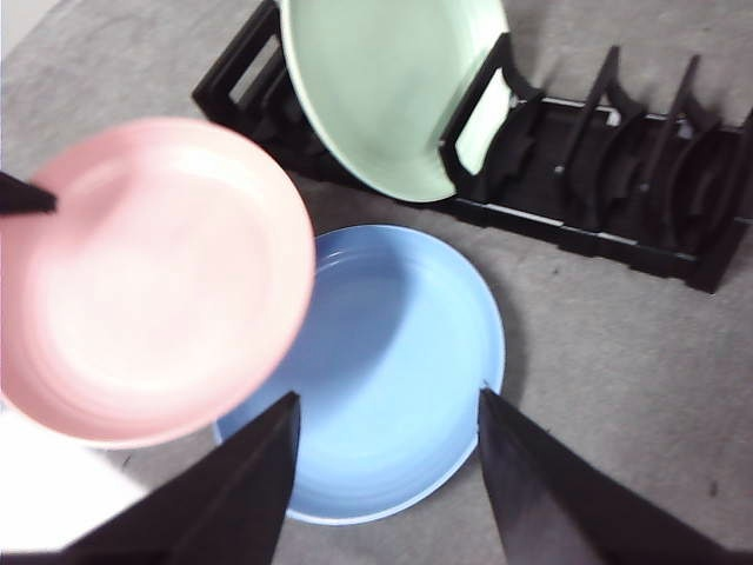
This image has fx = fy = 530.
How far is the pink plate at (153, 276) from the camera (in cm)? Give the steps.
Physical span: about 19.2 cm
Edge pixels: (157, 118), (157, 443)
Apparent span = 443 - 118 = 325 px
Distance from the camera = focal length * physical span / apparent span = 530 * 19.2 / 325 = 31.3 cm
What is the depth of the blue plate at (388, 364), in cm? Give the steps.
Physical span: about 19.2 cm
Edge pixels: (298, 520), (450, 246)
Apparent span = sqrt((450 - 298)^2 + (520 - 246)^2) = 313 px
Distance from the camera = focal length * physical span / apparent span = 530 * 19.2 / 313 = 32.5 cm
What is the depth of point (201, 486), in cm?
8.2
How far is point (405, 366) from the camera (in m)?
0.353
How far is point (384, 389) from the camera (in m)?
0.350
